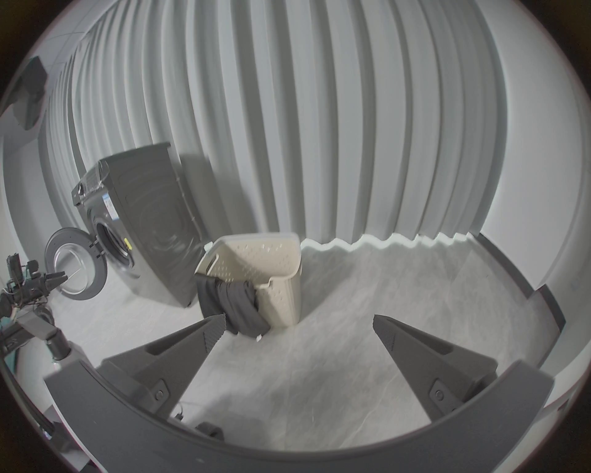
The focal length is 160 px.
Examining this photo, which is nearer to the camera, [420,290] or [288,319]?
[288,319]

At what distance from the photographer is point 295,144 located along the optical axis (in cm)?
79.3

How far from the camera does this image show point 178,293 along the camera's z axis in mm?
710

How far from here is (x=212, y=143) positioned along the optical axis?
76.5 cm

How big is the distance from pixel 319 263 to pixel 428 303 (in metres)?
0.66

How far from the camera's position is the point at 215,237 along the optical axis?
1130 millimetres

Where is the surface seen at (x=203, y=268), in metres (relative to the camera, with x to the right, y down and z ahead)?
(-0.354, 0.125, 0.558)

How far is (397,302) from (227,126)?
4.364ft

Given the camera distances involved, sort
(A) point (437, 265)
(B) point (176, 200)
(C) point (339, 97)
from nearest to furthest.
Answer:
(C) point (339, 97), (B) point (176, 200), (A) point (437, 265)

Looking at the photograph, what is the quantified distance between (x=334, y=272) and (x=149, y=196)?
3.422 feet

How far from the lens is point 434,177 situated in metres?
0.79

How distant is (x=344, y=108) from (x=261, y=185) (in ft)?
2.04

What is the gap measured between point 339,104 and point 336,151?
10.00 inches

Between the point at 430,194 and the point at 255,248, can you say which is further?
the point at 430,194

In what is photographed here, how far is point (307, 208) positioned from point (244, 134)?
0.57 m

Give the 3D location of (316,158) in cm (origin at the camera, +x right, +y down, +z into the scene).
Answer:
(11.1, -41.7, 80.5)

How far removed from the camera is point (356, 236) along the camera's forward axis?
105.2cm

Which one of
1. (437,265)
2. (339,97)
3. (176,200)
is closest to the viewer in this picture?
(339,97)

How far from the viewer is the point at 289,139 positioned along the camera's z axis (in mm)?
760

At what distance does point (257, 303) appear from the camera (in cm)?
50.1

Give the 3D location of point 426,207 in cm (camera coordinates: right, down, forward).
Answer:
(91.7, -19.9, 91.9)

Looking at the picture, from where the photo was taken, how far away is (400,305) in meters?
0.67

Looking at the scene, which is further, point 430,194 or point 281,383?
point 430,194
